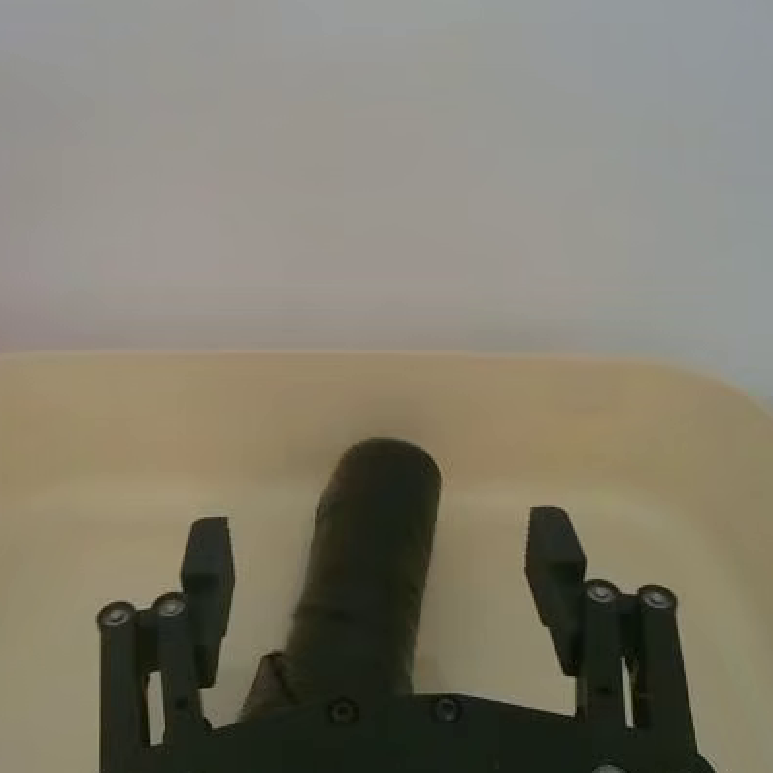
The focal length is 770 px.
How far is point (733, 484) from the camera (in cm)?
32.2
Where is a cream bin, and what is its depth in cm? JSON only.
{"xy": [14, 482], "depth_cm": 34.2}
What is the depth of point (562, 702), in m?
0.282
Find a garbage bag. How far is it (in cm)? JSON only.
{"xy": [369, 482], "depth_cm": 30.8}
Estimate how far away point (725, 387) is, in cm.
32.3
